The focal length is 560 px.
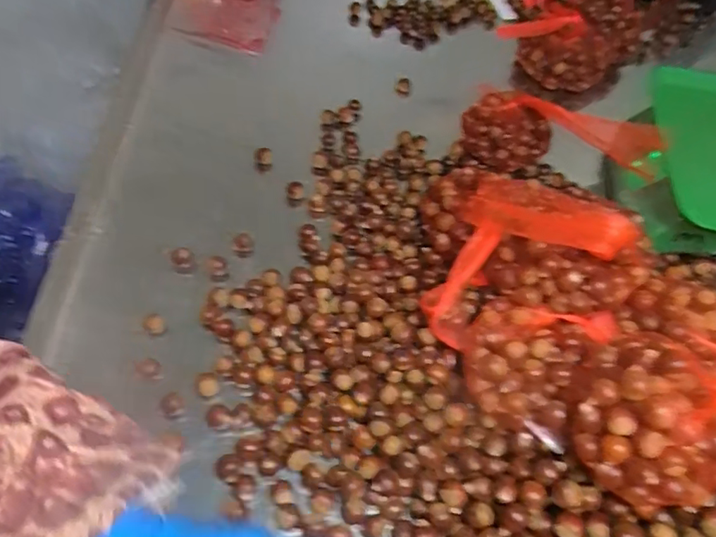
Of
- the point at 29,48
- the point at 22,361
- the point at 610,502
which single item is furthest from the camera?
the point at 29,48

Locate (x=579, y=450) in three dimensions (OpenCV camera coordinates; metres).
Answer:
(0.174, 0.143, 0.436)

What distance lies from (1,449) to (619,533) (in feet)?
1.384

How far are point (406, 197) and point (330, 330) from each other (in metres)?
0.214

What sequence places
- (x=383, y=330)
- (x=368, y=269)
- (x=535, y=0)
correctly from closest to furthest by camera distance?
1. (x=383, y=330)
2. (x=368, y=269)
3. (x=535, y=0)

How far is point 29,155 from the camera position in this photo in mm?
1162

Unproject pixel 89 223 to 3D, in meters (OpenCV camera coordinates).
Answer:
(-0.306, -0.051, 0.635)

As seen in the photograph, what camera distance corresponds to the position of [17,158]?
3.675 feet

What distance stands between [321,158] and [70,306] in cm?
34.4

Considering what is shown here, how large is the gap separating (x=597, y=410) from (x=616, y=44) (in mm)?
684

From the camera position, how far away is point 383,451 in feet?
1.661

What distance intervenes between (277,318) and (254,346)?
0.038 meters

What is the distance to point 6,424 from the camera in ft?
0.989

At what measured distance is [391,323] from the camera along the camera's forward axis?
22.34 inches

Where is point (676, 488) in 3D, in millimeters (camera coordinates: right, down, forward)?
(233, 161, 408)

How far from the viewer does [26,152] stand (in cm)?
115.7

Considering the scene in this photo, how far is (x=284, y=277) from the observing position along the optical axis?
2.026ft

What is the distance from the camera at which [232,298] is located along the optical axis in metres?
0.593

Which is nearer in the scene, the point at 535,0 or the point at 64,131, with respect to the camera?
the point at 535,0

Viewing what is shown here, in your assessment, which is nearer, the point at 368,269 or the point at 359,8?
the point at 368,269

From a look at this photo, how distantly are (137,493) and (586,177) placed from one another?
2.528ft

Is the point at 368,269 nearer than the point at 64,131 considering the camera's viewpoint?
Yes

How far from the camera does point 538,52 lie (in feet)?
2.883
